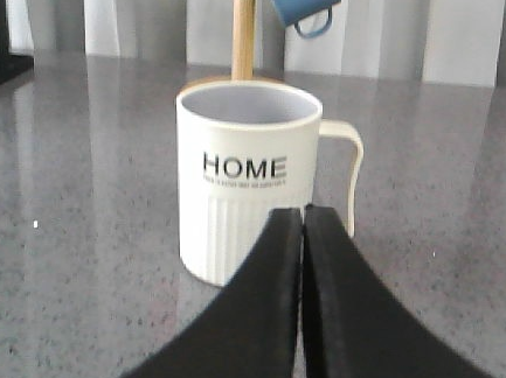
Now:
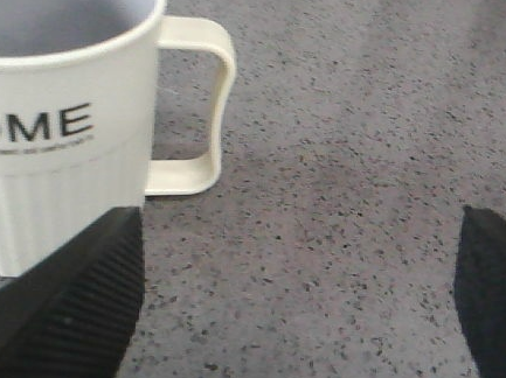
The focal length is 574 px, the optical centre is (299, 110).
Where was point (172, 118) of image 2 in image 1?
hidden
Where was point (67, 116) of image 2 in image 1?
[275, 164]
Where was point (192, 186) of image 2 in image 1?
hidden
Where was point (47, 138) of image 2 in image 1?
[264, 177]
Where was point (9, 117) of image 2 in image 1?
[248, 161]
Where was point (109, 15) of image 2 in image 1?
hidden
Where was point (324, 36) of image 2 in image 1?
[423, 169]
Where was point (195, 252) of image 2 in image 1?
hidden
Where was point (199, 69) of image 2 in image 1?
[331, 186]
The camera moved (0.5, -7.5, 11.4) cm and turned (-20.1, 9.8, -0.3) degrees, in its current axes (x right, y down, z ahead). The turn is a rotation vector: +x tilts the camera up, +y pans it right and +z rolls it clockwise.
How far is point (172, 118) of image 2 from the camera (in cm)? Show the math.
In image 1: hidden, so can't triangulate
Depth ≈ 29.0 cm
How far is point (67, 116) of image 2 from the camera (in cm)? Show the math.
In image 1: (275, 164)
Lens distortion: small
Without the rotation = (275, 164) rotated by (20.1, -9.8, 0.3) degrees = (172, -43)
Parallax in y = -43 − 116 = -159 px
Pixels from centre = -43 − 110 = -153 px
Depth = (focal length × move down − pixels from centre × move ahead) ÷ parallax = (574 × (-7.5) − (-153) × 11.4) ÷ (-159) = (-4305 − (-1744.2)) ÷ (-159) = -2560.8 ÷ (-159) = 16.1 cm
